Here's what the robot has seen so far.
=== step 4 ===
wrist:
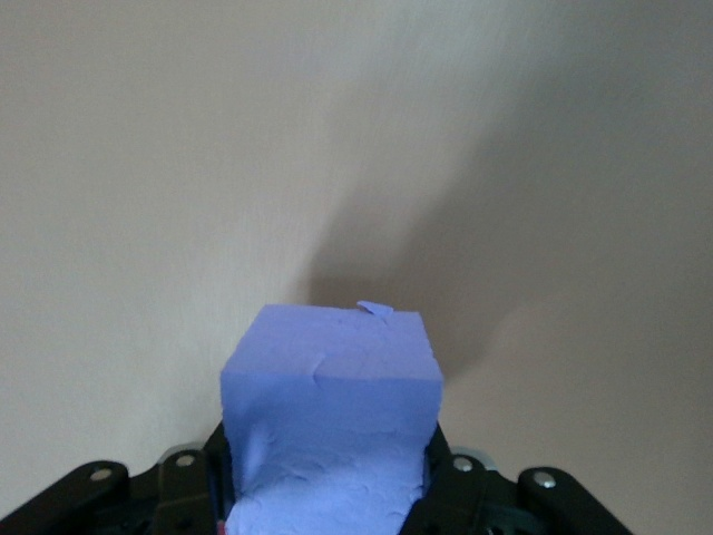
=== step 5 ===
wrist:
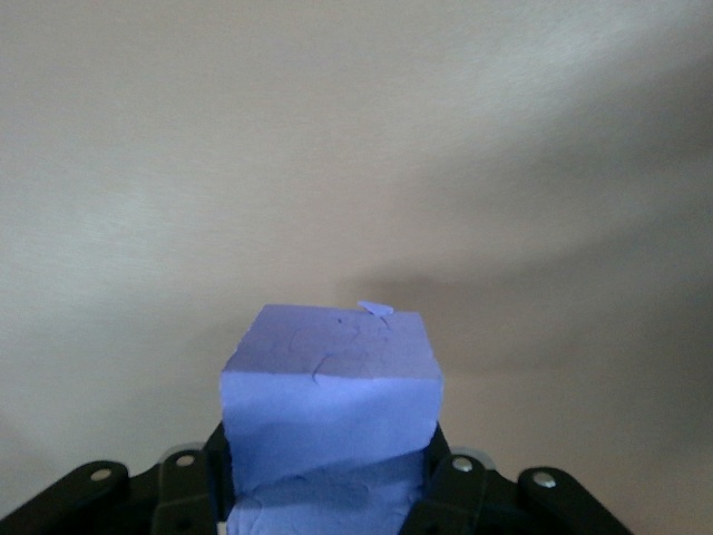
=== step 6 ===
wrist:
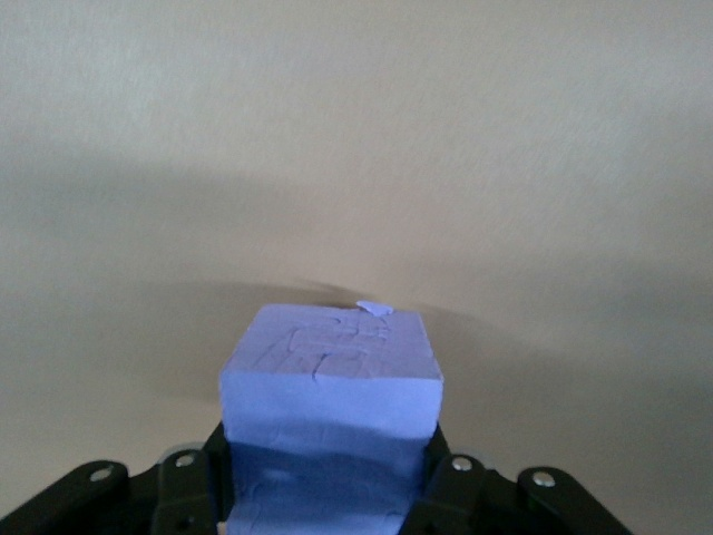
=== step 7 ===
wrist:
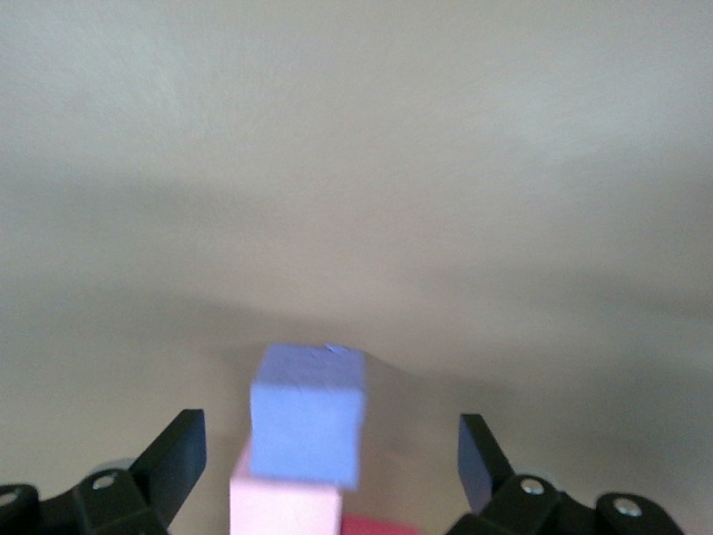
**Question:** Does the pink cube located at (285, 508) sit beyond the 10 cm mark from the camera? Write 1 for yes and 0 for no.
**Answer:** 1

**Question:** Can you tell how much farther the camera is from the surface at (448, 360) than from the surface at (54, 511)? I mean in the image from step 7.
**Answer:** about 19.6 cm

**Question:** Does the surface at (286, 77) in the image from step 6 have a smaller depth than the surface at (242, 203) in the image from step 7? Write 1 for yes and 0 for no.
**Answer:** 1

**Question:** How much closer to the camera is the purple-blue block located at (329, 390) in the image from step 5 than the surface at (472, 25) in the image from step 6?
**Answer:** 6.6 cm

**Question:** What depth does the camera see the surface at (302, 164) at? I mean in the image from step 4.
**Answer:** about 19.8 cm

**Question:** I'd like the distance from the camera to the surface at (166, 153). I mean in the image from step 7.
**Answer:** about 26.7 cm

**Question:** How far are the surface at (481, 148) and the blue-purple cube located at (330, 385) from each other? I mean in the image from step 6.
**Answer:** about 13.4 cm

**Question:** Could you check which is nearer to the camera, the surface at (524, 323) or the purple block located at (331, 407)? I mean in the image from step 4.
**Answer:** the purple block located at (331, 407)

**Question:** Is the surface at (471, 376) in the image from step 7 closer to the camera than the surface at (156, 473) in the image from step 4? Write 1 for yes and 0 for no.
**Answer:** 0

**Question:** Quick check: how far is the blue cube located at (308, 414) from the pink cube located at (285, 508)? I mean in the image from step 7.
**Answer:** about 6.5 cm

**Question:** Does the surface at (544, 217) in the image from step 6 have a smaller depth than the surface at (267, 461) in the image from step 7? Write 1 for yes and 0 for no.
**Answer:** 1

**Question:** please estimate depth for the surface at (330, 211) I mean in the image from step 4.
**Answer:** about 20.1 cm

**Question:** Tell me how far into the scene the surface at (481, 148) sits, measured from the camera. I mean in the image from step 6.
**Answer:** about 19.7 cm

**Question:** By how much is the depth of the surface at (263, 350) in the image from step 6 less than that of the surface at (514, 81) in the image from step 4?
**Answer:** 5.8 cm

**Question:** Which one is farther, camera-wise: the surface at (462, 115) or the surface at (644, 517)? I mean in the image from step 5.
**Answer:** the surface at (644, 517)

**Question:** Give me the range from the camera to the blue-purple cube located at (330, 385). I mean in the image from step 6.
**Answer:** about 11.6 cm

